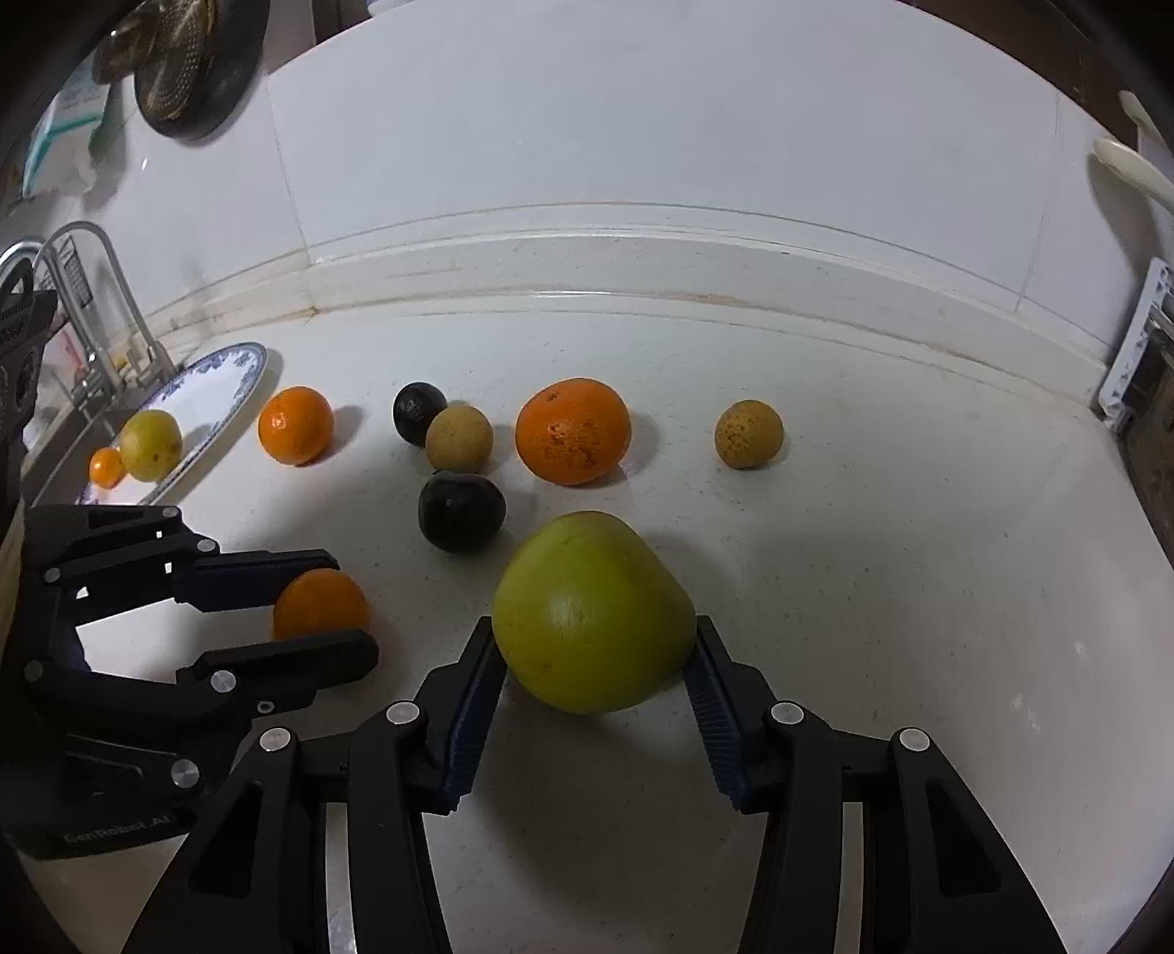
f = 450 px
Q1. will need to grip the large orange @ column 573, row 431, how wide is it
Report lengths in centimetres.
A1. 4.1

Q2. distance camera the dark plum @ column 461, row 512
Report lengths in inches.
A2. 5.5

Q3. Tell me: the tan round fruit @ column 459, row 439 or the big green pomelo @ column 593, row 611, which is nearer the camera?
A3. big green pomelo

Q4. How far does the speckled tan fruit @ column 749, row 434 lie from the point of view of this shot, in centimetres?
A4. 15.8

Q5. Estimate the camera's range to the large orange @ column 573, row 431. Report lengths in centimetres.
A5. 14.9

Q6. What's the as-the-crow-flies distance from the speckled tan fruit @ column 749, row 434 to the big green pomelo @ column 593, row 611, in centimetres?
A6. 10.2

